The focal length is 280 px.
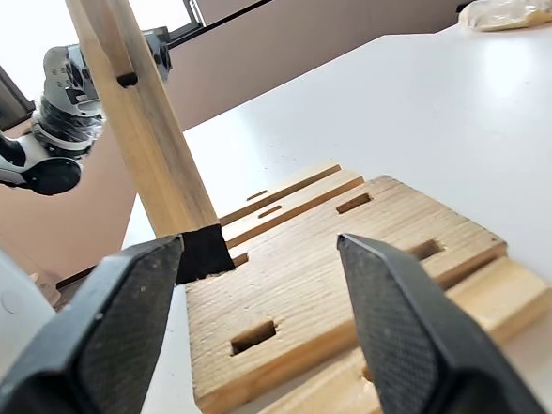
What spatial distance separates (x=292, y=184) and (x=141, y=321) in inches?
11.64

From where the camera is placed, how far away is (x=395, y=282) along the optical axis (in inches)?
2.60

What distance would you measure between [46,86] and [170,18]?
1.223 meters

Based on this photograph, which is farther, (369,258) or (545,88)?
(545,88)

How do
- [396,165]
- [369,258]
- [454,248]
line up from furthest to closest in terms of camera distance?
1. [396,165]
2. [454,248]
3. [369,258]

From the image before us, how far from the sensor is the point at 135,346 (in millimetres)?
66

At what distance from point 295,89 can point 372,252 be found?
0.741 metres

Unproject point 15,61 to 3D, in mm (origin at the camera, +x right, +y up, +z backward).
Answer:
(-1113, 622, -1214)

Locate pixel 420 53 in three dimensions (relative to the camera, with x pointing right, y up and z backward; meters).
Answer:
(0.299, 0.316, -0.621)

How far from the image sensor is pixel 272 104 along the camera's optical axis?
2.370 feet

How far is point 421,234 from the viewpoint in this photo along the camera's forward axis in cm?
21.3

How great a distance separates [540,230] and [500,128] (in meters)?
0.165

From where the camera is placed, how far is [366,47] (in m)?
0.808

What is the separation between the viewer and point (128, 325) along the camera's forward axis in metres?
0.064

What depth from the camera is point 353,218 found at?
25.6 cm

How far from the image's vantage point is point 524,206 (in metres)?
0.235

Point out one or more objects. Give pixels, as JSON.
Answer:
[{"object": "seat board", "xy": [299, 277]}]

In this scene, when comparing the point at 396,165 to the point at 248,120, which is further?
the point at 248,120
